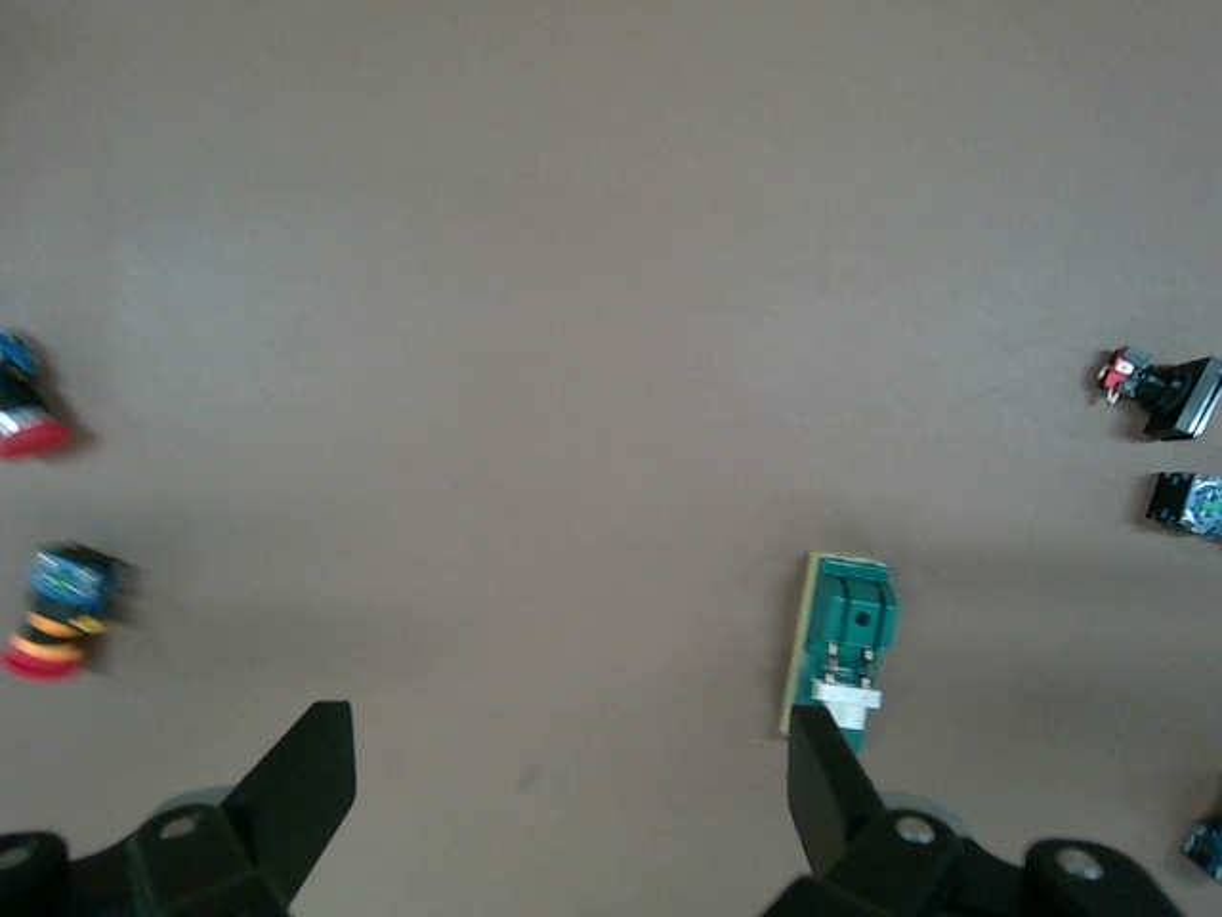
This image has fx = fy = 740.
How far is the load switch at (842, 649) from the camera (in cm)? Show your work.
True span ≈ 5.5 cm
Opposite edges: (793, 640), (882, 658)
Span in pixels = √((882 - 793)² + (658 - 640)²) = 91 px
Distance from the camera = focal length × true span / span in pixels = 740 × 5.5 / 91 = 44.7 cm
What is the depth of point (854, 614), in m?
0.433
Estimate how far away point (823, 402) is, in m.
0.475
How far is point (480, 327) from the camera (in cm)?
46.1
